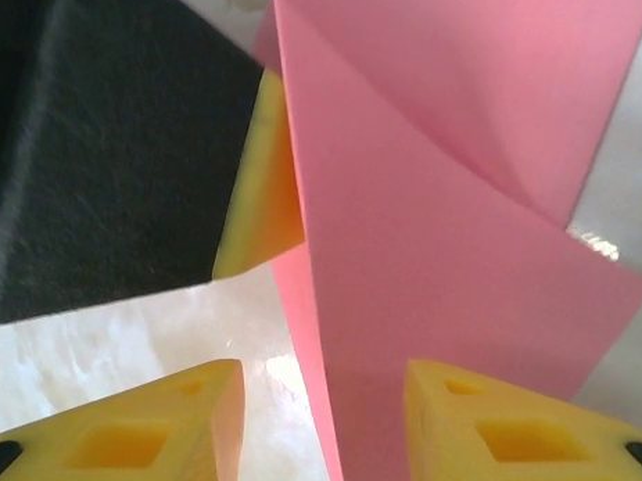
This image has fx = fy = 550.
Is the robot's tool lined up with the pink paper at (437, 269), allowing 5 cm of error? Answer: yes
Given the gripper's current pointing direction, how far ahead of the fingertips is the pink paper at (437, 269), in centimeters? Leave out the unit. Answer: 0.9
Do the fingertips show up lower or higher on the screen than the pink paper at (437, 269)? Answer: lower
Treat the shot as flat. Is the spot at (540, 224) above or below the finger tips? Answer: above
